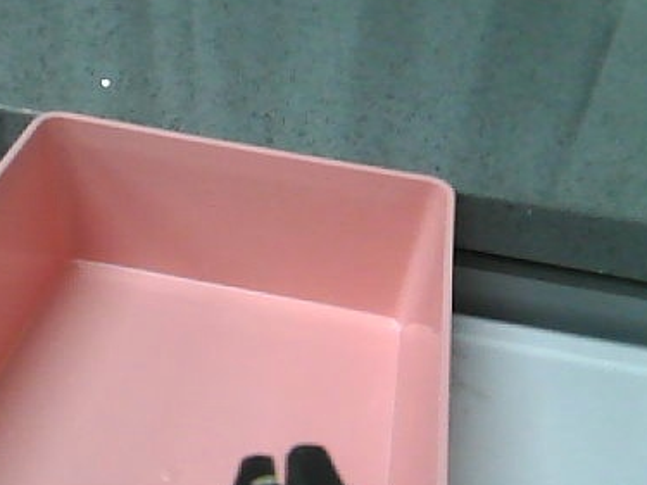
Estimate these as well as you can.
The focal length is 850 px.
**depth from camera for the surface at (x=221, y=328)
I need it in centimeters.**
50.4cm

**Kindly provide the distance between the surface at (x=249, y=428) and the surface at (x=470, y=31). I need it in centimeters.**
38.3cm

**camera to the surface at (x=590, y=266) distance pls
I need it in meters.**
0.514m

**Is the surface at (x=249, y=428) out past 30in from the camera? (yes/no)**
no

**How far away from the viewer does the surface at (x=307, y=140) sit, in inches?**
20.2in

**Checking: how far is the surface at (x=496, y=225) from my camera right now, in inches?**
19.8in

